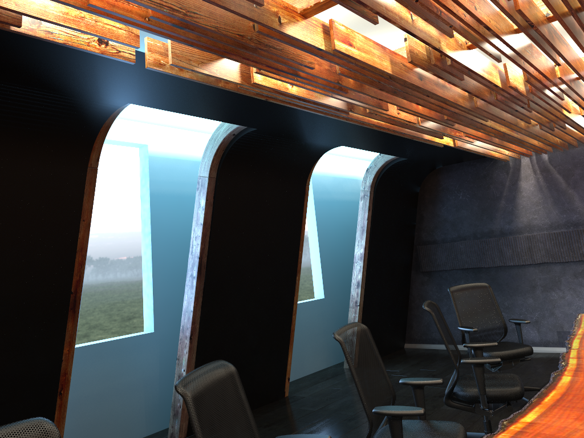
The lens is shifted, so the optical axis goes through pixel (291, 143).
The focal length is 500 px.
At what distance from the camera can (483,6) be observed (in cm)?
299

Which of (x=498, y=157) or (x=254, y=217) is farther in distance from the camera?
(x=498, y=157)

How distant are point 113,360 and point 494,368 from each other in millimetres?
4059

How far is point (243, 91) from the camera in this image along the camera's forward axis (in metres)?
3.68

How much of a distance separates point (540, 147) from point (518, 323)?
2741mm

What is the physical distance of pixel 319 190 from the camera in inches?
348

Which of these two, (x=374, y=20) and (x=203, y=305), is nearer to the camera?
(x=374, y=20)

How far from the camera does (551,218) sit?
7649mm

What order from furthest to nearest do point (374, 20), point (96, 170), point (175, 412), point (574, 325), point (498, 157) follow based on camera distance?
point (498, 157), point (175, 412), point (574, 325), point (96, 170), point (374, 20)

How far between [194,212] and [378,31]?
8.92 ft

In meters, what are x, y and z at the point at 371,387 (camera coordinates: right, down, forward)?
(0.50, 1.54, 3.16)

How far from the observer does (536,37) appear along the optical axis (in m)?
3.25

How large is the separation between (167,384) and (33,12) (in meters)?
4.80

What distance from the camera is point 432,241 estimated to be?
883 cm

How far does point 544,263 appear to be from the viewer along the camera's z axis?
25.1 feet

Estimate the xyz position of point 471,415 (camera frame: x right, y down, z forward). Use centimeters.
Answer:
(181, 274, 505)

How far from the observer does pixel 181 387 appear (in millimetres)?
2148

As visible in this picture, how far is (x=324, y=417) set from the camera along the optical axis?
545 cm

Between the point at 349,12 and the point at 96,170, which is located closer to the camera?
the point at 349,12

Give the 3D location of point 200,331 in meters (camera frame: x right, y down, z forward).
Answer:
(-0.97, 2.00, 5.32)

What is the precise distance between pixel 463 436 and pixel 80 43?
3192 mm

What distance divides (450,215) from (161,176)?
5.06 meters

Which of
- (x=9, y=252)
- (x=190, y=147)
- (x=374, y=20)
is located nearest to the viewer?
(x=374, y=20)
